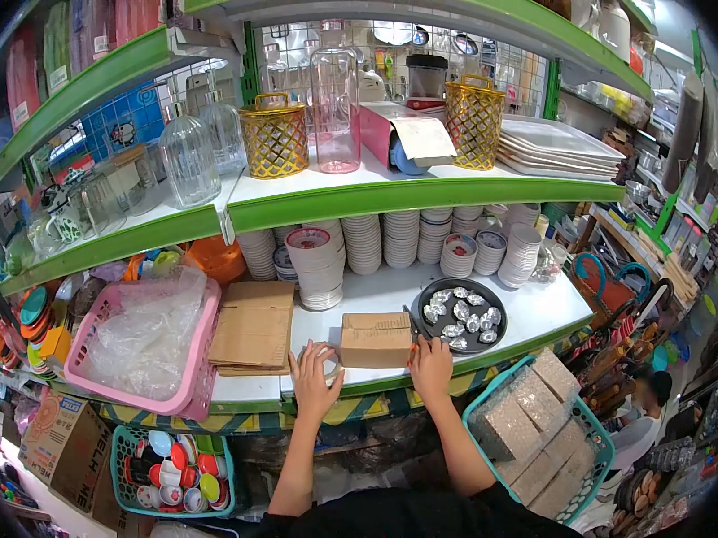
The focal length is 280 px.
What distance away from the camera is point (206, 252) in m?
0.683

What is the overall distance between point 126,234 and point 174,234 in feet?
0.330

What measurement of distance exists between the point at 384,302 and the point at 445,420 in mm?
324

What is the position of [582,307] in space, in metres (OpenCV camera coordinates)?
(0.658, 0.115, 0.604)

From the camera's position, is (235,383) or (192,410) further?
(235,383)

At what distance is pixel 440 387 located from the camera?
45.2 cm

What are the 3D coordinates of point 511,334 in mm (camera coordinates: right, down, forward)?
(364, 155, 568)

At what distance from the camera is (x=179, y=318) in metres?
0.473

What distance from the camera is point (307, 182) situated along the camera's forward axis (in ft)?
1.189

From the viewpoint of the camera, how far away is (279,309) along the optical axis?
0.549 meters

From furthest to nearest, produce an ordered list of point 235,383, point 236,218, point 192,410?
point 235,383
point 192,410
point 236,218

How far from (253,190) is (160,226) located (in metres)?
0.157

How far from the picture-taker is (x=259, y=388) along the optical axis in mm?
492

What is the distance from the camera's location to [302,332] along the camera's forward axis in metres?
0.599

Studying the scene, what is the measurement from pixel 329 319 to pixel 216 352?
0.265m

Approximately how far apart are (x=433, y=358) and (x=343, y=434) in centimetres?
47.9

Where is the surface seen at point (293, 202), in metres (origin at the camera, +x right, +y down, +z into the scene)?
(-0.086, -0.089, 0.351)

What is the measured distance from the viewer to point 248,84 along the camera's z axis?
0.459 metres

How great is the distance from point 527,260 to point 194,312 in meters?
0.783

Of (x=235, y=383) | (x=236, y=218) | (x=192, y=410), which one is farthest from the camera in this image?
(x=235, y=383)

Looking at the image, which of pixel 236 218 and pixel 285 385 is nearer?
pixel 236 218

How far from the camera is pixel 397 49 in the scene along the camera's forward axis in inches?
68.75

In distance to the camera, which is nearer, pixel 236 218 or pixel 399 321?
pixel 236 218
